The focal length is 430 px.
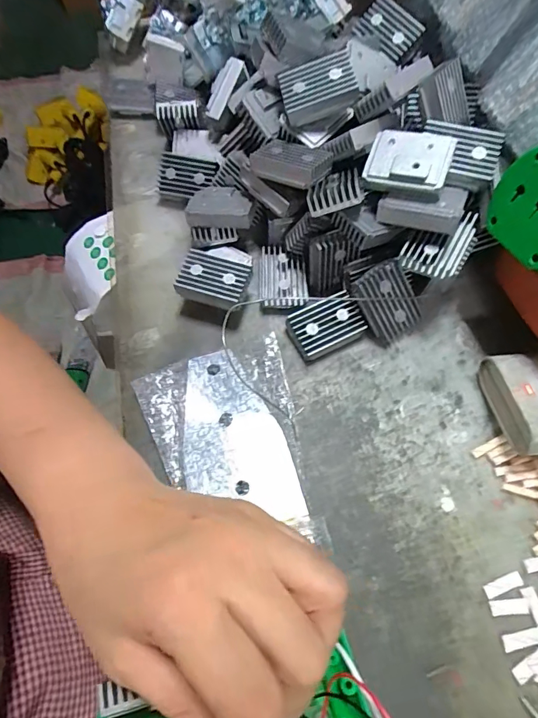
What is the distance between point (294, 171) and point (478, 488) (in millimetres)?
220

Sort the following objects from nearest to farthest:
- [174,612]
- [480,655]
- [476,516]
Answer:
[174,612], [480,655], [476,516]

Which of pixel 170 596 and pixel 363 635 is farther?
pixel 363 635

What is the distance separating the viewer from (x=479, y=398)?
0.898ft

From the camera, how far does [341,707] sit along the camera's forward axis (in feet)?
0.658

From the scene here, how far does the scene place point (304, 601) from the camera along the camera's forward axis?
154 mm

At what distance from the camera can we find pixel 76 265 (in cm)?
34.0

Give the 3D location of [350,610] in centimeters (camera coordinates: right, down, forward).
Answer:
(4.4, 13.6, 23.0)

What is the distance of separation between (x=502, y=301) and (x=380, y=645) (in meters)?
0.223

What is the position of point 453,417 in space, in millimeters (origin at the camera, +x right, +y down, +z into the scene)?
(116, 37, 269)

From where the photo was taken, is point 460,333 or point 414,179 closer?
point 414,179

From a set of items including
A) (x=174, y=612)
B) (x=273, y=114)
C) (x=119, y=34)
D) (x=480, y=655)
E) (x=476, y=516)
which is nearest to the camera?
(x=174, y=612)

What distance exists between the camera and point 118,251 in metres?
0.322

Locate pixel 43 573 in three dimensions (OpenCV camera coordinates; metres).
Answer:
(-0.172, 0.164, 0.325)

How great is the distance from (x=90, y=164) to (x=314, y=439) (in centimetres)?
133.3

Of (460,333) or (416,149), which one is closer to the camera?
(416,149)

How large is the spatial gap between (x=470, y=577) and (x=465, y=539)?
0.063ft

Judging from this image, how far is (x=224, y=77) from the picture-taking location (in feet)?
1.024

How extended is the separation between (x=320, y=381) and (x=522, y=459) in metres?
0.128

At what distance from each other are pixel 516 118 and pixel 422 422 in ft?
0.603

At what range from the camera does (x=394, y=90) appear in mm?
251

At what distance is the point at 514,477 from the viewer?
252 millimetres

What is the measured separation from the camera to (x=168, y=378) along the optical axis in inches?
10.74
